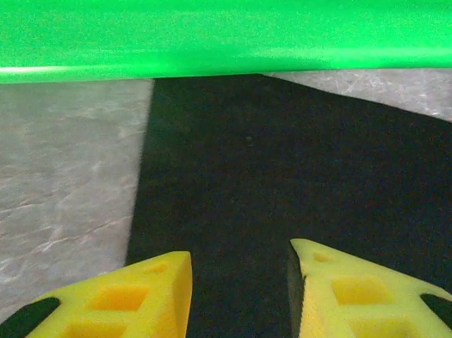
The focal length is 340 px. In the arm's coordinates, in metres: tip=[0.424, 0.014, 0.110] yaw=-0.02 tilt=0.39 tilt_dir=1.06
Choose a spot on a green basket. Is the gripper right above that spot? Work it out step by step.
Green basket: at (69, 2)
Where the gripper would land: (208, 181)
Gap right in the picture ≈ -0.062 m
Gap up in the picture ≈ 0.089 m
Picture right, in the arm's axes = (cos(yaw), sin(yaw)) = (cos(-0.02), sin(-0.02)) = (1.000, -0.020)
Picture up, in the arm's axes = (-sin(yaw), cos(yaw)) = (0.020, 1.000)
Move = gap right × picture right + gap up × picture up = -0.062 × (1.000, -0.020) + 0.089 × (0.020, 1.000) = (-0.060, 0.090) m
New position = tip + move = (0.424, 0.014) + (-0.060, 0.090) = (0.364, 0.104) m
Distance to move = √((-0.060)² + 0.090²) = 0.108 m
Lined up (within 0.02 m)? 0.108 ≥ 0.02, so no
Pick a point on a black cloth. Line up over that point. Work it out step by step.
Black cloth: at (258, 162)
Where the gripper would land: (208, 181)
Gap right in the picture ≈ 0.027 m
Gap up in the picture ≈ 0.010 m
Picture right, in the arm's axes = (cos(yaw), sin(yaw)) = (cos(-0.02), sin(-0.02)) = (1.000, -0.020)
Picture up, in the arm's axes = (-sin(yaw), cos(yaw)) = (0.020, 1.000)
Move = gap right × picture right + gap up × picture up = 0.027 × (1.000, -0.020) + 0.010 × (0.020, 1.000) = (0.027, 0.009) m
New position = tip + move = (0.424, 0.014) + (0.027, 0.009) = (0.451, 0.023) m
Distance to move = √(0.027² + 0.009²) = 0.028 m
Lined up before moving (within 0.02 m)? 0.028 ≥ 0.02, so no
